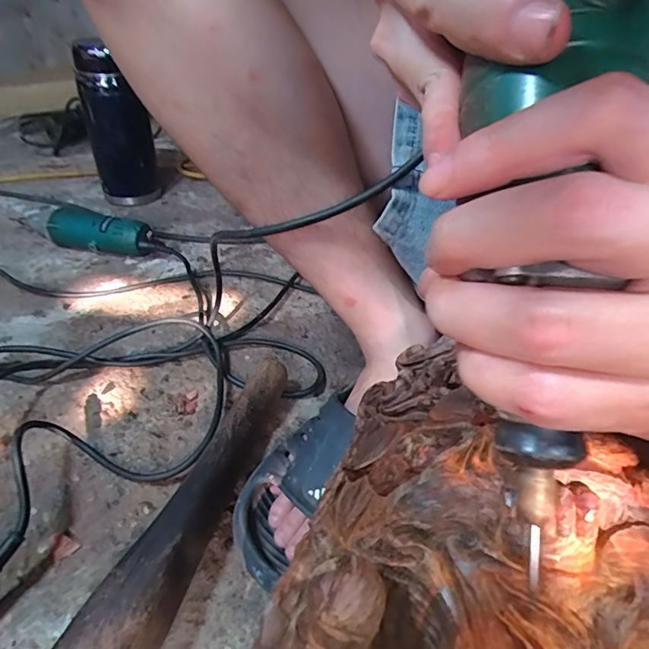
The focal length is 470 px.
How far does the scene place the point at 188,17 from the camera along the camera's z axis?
24.8 cm

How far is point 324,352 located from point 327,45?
1.032 feet

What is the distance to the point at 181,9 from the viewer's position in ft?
0.811

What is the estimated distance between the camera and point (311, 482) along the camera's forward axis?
13.20 inches

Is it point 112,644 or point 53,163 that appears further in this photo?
point 53,163

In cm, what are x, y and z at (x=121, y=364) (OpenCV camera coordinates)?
(-20.9, 4.1, 48.3)

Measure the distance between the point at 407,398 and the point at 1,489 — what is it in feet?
1.124

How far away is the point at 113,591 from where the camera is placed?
27.6 centimetres

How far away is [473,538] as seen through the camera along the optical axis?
156 millimetres

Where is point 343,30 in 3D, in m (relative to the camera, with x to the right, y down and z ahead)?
(0.011, -0.177, 0.282)

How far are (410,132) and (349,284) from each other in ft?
0.357

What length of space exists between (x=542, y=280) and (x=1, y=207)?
2.847ft

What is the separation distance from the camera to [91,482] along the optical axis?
385 millimetres

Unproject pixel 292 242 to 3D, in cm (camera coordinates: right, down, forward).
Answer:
(-2.3, -5.8, 32.9)

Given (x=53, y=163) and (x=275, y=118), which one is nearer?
(x=275, y=118)

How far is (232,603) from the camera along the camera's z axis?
0.320 m

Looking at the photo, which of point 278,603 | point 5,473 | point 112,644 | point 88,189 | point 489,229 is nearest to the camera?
point 489,229

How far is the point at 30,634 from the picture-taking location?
30.3 centimetres

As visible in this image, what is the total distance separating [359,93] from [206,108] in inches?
3.86

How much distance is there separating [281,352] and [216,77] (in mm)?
305

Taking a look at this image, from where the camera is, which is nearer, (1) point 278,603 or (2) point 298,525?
(1) point 278,603

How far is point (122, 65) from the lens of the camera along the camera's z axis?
0.920ft

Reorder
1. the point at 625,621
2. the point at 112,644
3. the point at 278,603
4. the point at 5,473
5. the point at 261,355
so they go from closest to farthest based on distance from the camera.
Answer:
the point at 625,621
the point at 278,603
the point at 112,644
the point at 5,473
the point at 261,355
